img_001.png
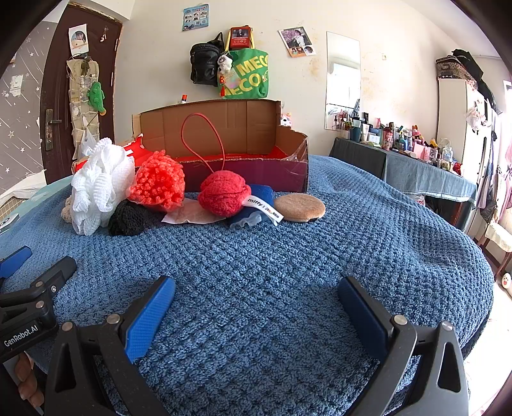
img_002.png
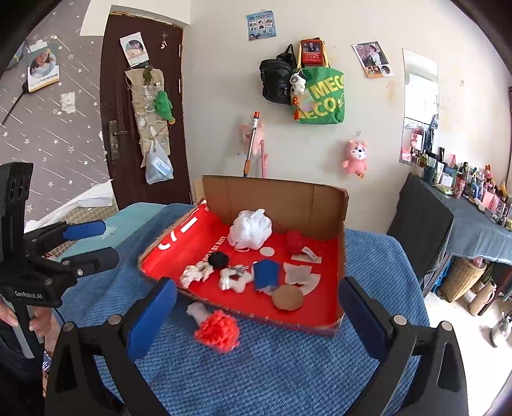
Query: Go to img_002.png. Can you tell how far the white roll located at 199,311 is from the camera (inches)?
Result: 11.1 inches.
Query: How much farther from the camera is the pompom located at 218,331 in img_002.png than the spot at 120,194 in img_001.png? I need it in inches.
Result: 2.4 inches.
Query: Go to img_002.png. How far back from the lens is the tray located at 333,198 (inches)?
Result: 15.9 inches.
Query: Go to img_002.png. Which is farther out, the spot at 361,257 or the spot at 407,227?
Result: The spot at 407,227.
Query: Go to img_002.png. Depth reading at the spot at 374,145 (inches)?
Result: 42.8 inches.
